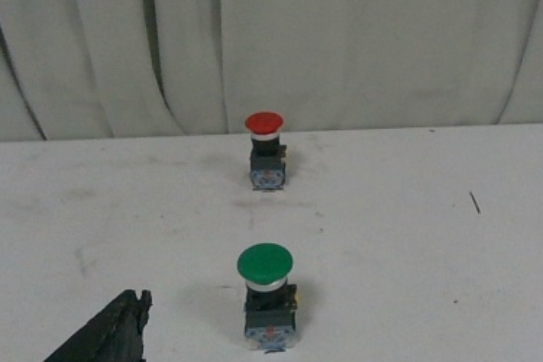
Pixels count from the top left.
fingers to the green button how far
0.300 metres
